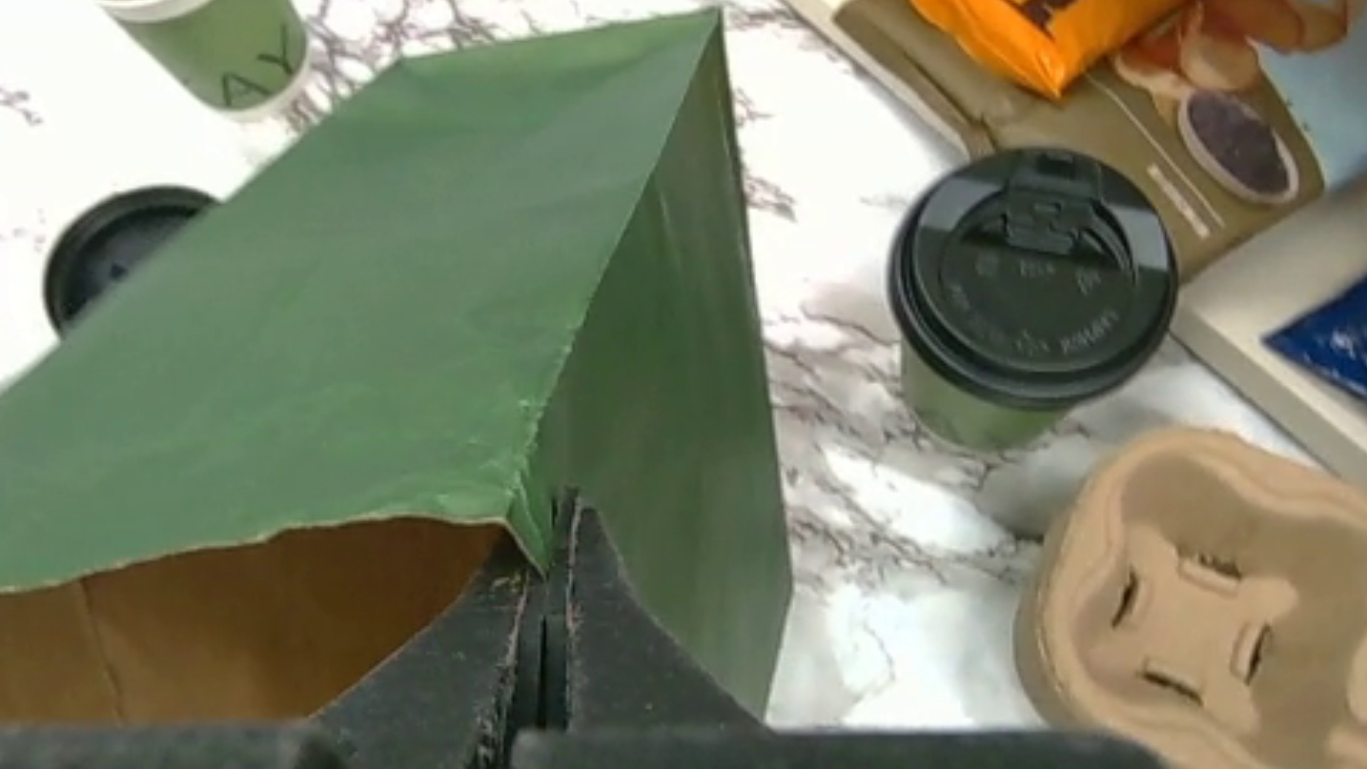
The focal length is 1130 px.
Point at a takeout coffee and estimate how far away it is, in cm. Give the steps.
Location: (1028, 295)
Endpoints: (952, 172), (1088, 400)
Size in the image = √((1088 − 952)² + (400 − 172)²) = 265 px
True size ≈ 8.5 cm
Distance from the camera = focal length × true size / size in the image = 1130 × 8.5 / 265 = 36.2 cm
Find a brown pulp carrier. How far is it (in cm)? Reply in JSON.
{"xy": [1285, 647], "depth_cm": 36.6}
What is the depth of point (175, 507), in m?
0.139
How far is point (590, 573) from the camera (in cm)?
11.7
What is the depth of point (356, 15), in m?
0.582
